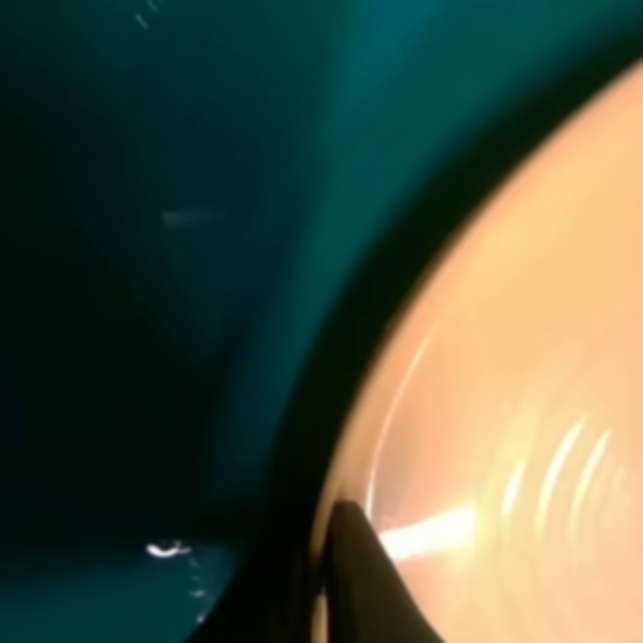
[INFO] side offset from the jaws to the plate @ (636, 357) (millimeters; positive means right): 55
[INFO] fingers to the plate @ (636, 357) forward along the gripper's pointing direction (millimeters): 14
